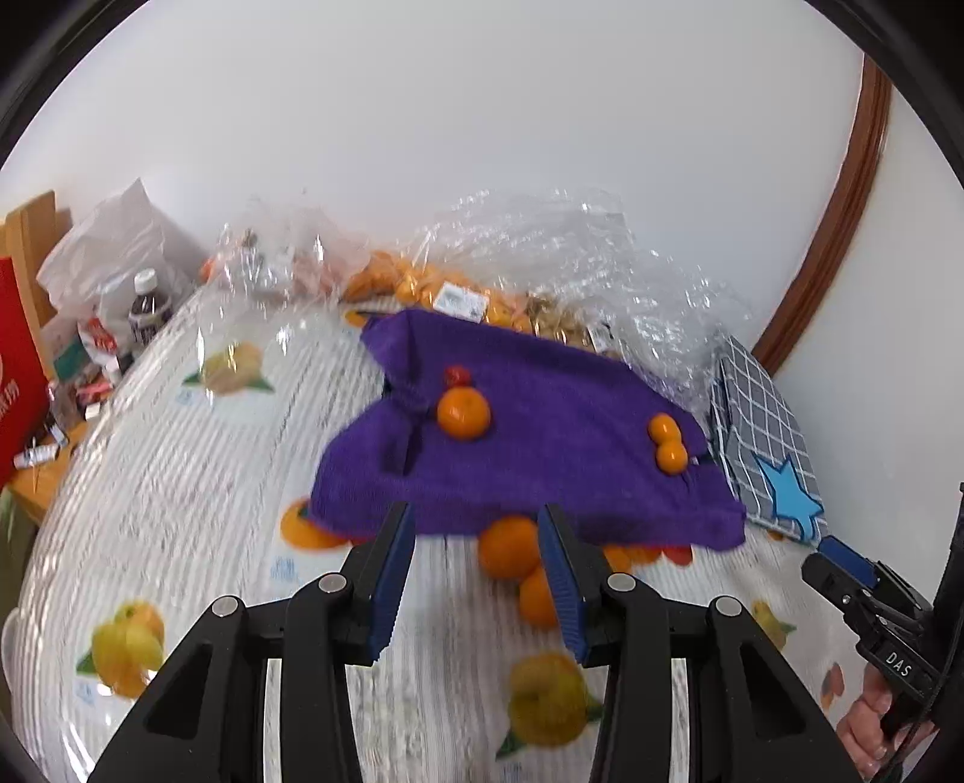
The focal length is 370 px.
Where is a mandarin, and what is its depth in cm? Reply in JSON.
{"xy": [463, 413], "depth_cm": 27.6}
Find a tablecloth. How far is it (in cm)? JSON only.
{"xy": [181, 482], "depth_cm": 18.8}
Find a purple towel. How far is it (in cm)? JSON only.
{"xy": [543, 434], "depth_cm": 32.6}
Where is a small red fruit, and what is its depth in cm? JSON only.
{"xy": [456, 376], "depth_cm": 32.1}
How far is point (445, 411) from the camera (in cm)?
27.7
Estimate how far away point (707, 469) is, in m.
0.33
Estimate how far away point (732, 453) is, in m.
0.38
